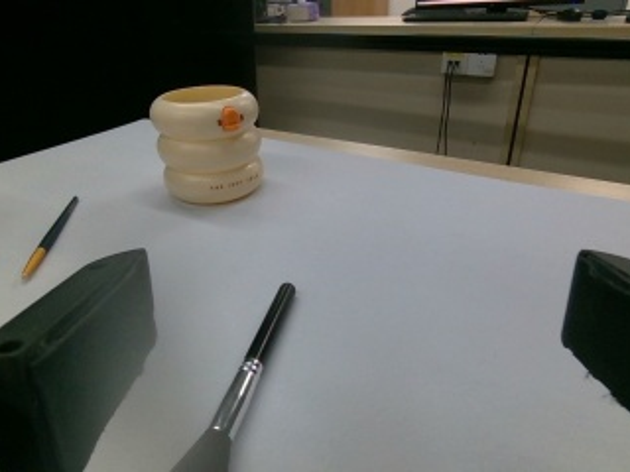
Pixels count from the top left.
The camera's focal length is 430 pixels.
how far is the spot at x=245, y=317 from the spot at x=345, y=126 in real life
Roughly is fine.
153 centimetres
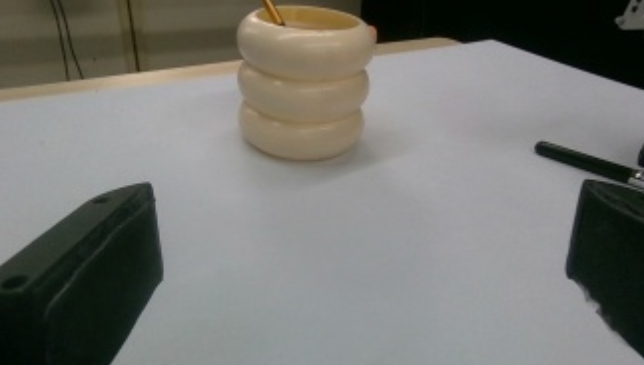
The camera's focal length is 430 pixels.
how far is the spot at x=357, y=230 from the spot at x=533, y=318 in real life
Roughly is fine.
11 centimetres
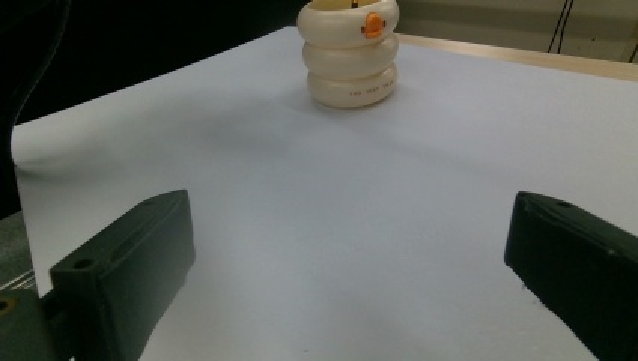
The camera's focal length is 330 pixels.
how far is the spot at x=483, y=169 from the spot at x=405, y=65 in real life
Roughly is fine.
22 centimetres
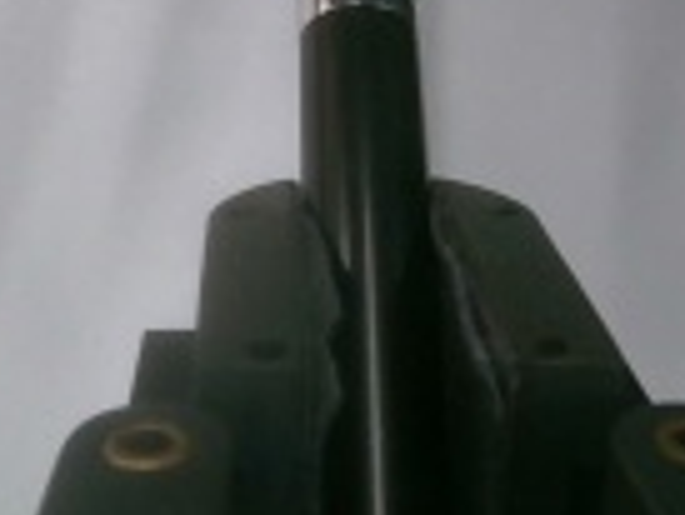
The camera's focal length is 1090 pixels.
how far is the spot at x=17, y=497 from the spot at x=7, y=82 in real life
Roughly is fine.
8 centimetres
